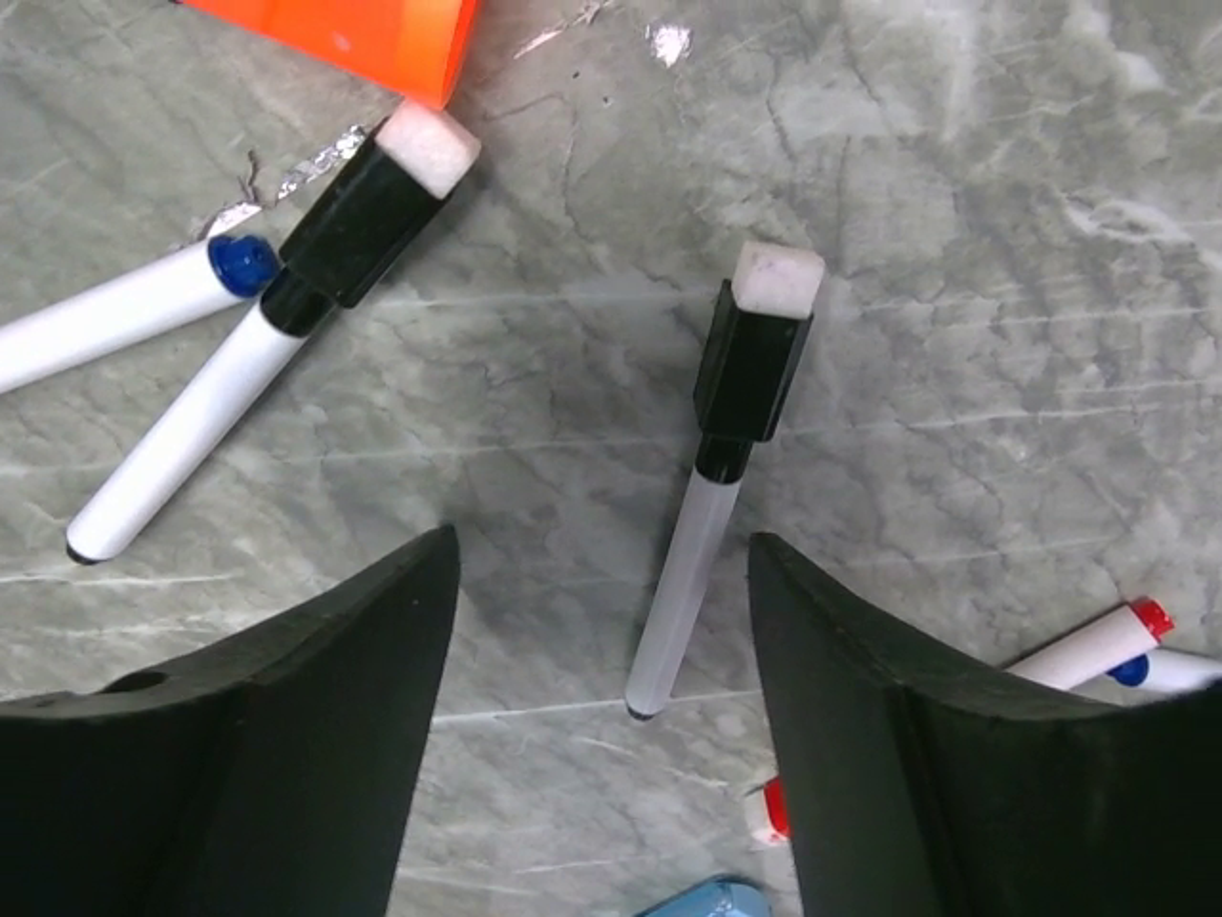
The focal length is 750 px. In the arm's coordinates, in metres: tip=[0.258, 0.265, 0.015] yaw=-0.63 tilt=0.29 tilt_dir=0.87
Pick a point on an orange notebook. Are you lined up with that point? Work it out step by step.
Orange notebook: pixel (405, 46)
Where the gripper would land: (598, 539)
Offset right in the image ≈ -0.020 m
Offset up in the image ≈ 0.090 m
Image right, in the arm's axes = (cos(yaw), sin(yaw)) = (cos(-0.63), sin(-0.63)) = (0.808, -0.589)
Image up, in the arm's axes = (-sin(yaw), cos(yaw)) = (0.589, 0.808)
Move = offset right × image right + offset up × image up = -0.020 × (0.808, -0.589) + 0.090 × (0.589, 0.808) = (0.037, 0.085) m
New position = tip + move = (0.258, 0.265) + (0.037, 0.085) = (0.295, 0.350) m
Distance to move = √(0.037² + 0.085²) = 0.093 m
Lined up (within 0.02 m)? 0.093 ≥ 0.02, so no
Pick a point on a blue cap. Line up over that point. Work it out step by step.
Blue cap: pixel (243, 262)
Where the gripper would land: (598, 539)
Offset right in the image ≈ -0.051 m
Offset up in the image ≈ 0.060 m
Image right, in the arm's axes = (cos(yaw), sin(yaw)) = (cos(-0.63), sin(-0.63)) = (0.808, -0.589)
Image up, in the arm's axes = (-sin(yaw), cos(yaw)) = (0.589, 0.808)
Move = offset right × image right + offset up × image up = -0.051 × (0.808, -0.589) + 0.060 × (0.589, 0.808) = (-0.006, 0.079) m
New position = tip + move = (0.258, 0.265) + (-0.006, 0.079) = (0.252, 0.344) m
Distance to move = √((-0.006)² + 0.079²) = 0.079 m
Already lined up (within 0.02 m)? 0.079 ≥ 0.02, so no
